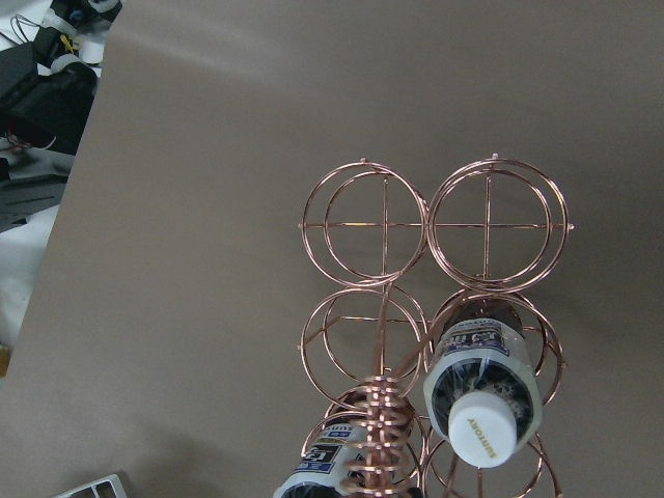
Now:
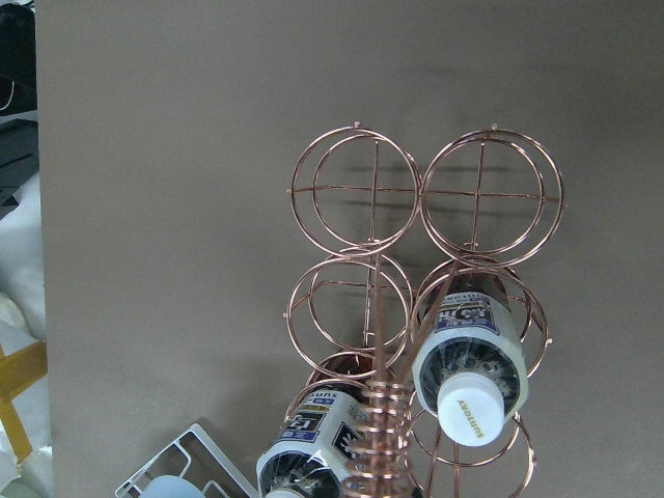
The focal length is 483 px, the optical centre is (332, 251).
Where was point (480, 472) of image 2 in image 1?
out of view
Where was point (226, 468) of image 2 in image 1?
out of view
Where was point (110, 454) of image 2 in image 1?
out of view
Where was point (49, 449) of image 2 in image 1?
out of view
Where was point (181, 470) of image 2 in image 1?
out of view
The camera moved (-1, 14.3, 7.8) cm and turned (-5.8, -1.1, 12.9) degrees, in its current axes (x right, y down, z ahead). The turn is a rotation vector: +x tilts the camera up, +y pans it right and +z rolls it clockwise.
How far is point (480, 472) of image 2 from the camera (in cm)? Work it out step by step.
In image 1: out of view, so can't triangulate
Depth by eye ≈ 49.0 cm
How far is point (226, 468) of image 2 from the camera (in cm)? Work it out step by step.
In image 1: out of view, so can't triangulate
Depth by eye ≈ 53.9 cm
